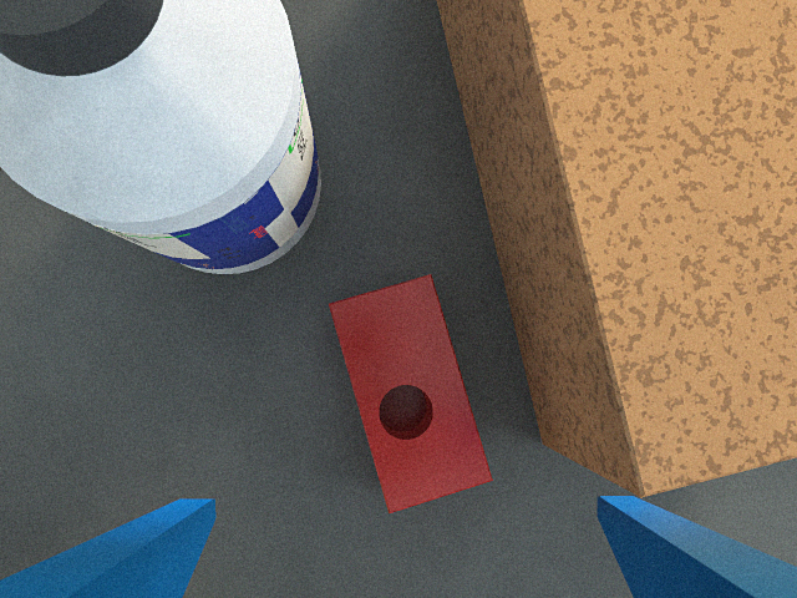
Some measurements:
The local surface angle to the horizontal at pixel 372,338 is 0 degrees.
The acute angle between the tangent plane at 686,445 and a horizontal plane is 0 degrees.
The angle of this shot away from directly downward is 6 degrees.
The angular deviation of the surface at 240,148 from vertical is 37 degrees.
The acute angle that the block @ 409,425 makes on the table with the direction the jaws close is 74 degrees.
